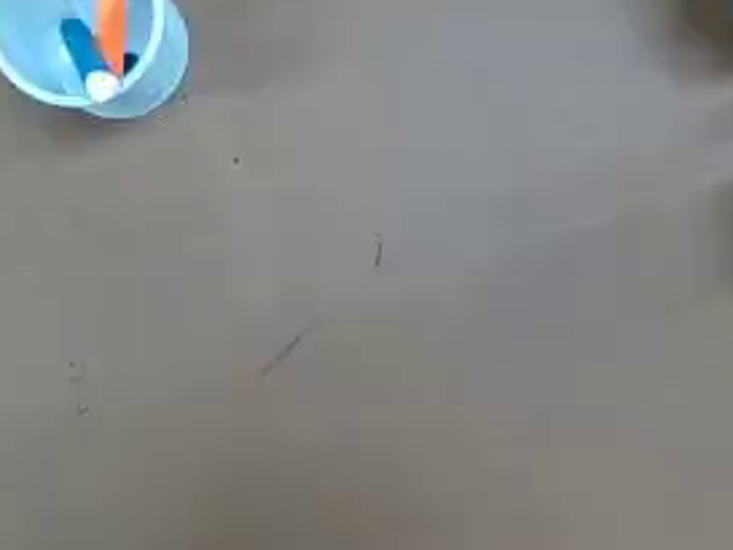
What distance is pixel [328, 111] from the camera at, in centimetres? 60.3
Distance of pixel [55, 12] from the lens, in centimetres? 56.0
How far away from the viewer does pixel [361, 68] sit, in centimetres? 60.1
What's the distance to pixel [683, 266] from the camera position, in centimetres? 60.3
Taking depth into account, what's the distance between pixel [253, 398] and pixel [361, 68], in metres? 0.203
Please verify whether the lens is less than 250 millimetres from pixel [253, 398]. no
